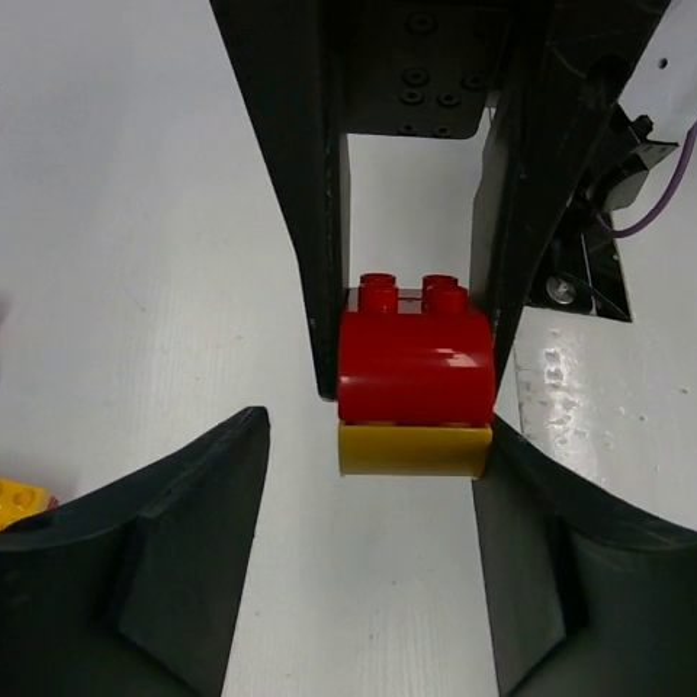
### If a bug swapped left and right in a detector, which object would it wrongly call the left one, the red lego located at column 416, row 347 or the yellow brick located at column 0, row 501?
the red lego

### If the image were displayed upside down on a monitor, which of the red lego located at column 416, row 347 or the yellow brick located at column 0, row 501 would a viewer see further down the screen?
the red lego

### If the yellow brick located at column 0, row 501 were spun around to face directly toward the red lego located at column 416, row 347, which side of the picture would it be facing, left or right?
right

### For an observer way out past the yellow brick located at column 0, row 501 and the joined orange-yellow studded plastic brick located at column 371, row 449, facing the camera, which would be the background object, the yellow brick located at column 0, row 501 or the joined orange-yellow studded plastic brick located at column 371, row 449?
the joined orange-yellow studded plastic brick

